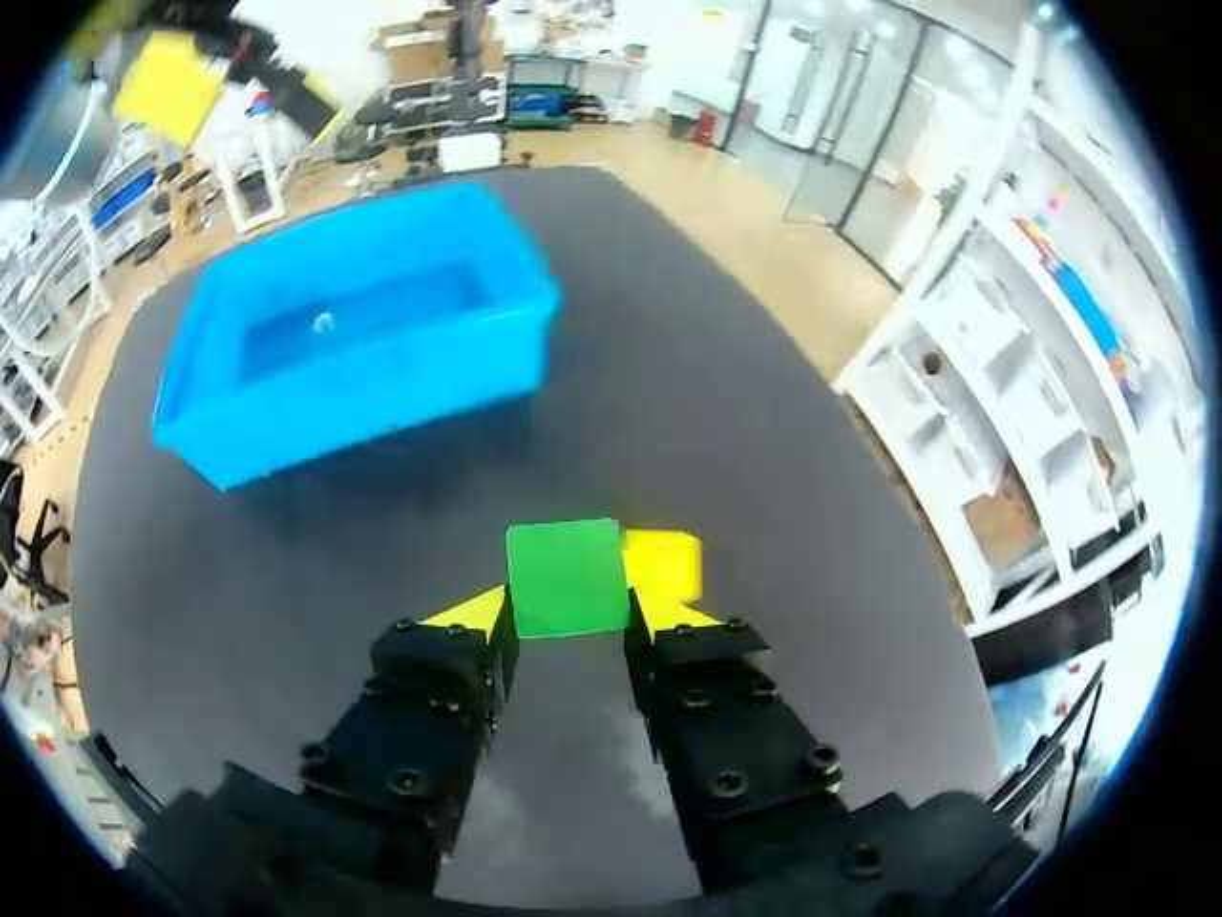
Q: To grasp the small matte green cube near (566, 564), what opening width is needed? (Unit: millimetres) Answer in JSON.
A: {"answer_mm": 30}
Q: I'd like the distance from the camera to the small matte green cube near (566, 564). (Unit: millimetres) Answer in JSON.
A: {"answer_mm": 102}
